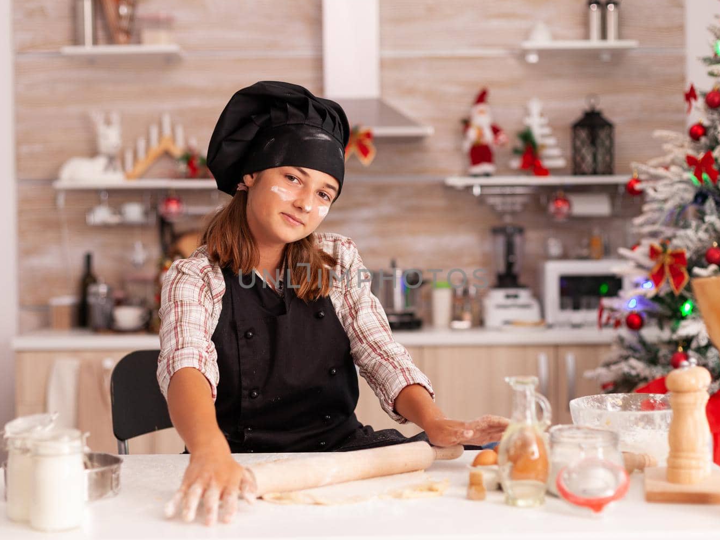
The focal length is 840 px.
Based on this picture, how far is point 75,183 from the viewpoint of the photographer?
359 centimetres

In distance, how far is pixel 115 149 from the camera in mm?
3679

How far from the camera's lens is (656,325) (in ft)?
9.74

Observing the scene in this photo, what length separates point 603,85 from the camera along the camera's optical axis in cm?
381

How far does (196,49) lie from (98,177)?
73 centimetres

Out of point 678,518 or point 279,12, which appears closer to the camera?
point 678,518

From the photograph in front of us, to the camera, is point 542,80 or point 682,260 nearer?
point 682,260

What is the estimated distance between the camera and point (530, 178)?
11.9ft

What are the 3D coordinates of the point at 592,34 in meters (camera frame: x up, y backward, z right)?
(1.03, -3.69, 1.02)

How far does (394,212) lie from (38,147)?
5.36 ft

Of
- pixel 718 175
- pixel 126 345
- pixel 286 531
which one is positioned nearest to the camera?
pixel 286 531

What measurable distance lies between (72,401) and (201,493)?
7.99 feet

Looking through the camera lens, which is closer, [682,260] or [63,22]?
[682,260]

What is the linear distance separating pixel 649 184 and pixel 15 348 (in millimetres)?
2448

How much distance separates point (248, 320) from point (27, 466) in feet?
2.38

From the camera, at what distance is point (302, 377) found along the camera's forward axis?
1742mm

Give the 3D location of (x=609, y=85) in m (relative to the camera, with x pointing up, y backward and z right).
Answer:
(0.83, -3.80, 1.13)

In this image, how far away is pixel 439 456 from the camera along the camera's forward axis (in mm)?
1328

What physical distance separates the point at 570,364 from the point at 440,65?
1460 millimetres

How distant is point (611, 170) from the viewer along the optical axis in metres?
3.70

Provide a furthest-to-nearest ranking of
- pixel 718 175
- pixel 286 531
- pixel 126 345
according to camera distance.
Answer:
pixel 126 345 > pixel 718 175 > pixel 286 531

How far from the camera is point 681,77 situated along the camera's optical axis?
378 cm

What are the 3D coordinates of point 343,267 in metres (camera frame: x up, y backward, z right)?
(0.01, -1.86, -0.04)
